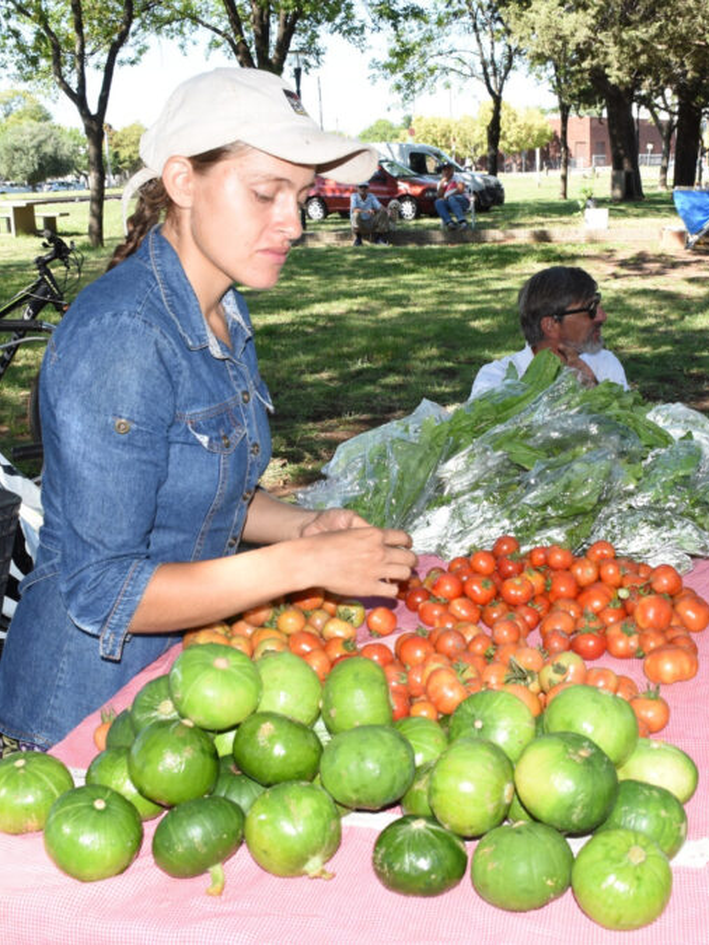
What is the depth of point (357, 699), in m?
1.903
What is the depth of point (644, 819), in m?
1.667
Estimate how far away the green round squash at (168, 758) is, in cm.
170.0
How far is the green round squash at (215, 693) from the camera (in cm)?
180.6
